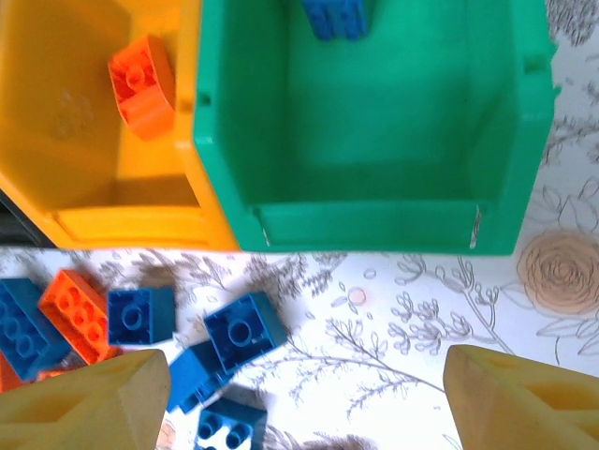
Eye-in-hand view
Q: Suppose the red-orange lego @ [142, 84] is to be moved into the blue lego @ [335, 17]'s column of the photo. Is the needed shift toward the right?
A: yes
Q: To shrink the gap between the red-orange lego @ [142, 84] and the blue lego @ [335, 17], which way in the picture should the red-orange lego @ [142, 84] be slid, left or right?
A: right
